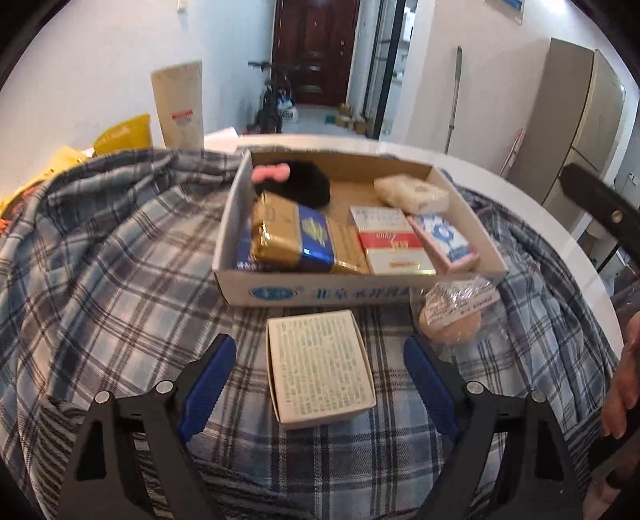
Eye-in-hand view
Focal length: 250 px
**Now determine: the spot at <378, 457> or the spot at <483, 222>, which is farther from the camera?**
The spot at <483, 222>.

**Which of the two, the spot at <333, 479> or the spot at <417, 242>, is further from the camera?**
The farther one is the spot at <417, 242>.

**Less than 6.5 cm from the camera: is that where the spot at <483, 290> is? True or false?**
false

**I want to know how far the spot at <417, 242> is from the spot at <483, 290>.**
Roughly 8.1 cm.

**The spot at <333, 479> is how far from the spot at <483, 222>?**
Estimated: 33.9 cm.

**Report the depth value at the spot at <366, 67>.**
Looks like 223.1 cm.

